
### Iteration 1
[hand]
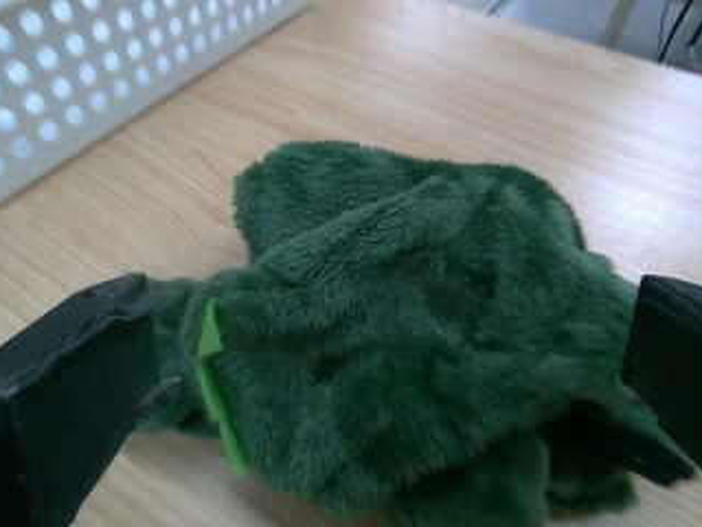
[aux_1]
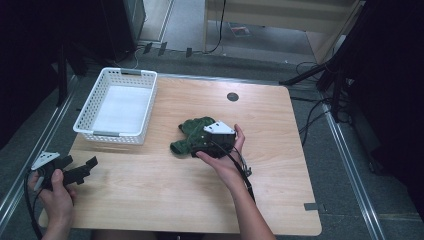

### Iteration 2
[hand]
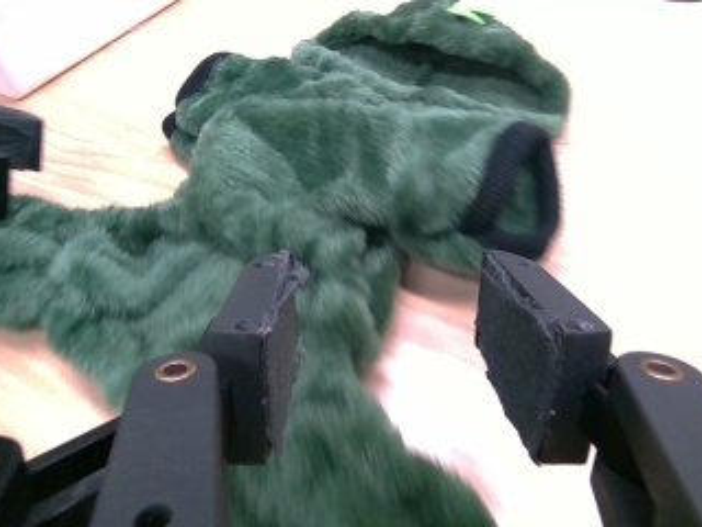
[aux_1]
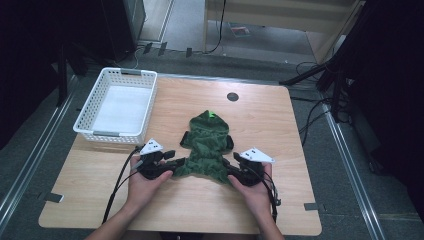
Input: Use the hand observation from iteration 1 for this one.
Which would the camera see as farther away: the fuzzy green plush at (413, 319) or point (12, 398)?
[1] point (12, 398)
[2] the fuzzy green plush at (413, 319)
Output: [2] the fuzzy green plush at (413, 319)
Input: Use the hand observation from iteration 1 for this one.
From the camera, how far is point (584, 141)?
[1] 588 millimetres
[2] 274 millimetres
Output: [2] 274 millimetres
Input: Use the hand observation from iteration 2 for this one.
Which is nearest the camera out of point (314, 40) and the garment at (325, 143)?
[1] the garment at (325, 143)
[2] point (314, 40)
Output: [1] the garment at (325, 143)
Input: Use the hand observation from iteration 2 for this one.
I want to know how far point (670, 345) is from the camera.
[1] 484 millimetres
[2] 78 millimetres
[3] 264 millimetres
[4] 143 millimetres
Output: [4] 143 millimetres
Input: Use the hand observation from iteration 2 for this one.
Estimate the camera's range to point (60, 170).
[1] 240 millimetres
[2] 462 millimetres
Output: [1] 240 millimetres
